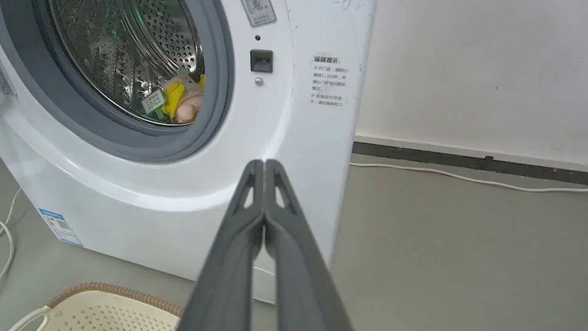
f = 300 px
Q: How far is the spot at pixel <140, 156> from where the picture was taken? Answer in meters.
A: It's 0.412 meters away.
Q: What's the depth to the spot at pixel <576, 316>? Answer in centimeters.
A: It's 59.5 centimeters away.
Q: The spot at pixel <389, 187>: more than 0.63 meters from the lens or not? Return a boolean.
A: true
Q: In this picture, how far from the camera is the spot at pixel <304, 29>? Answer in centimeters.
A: Looks like 24.4 centimeters.
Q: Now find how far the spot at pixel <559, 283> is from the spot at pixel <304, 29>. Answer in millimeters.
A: Best guess: 744 millimeters.
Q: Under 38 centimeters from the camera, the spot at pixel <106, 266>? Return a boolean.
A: false
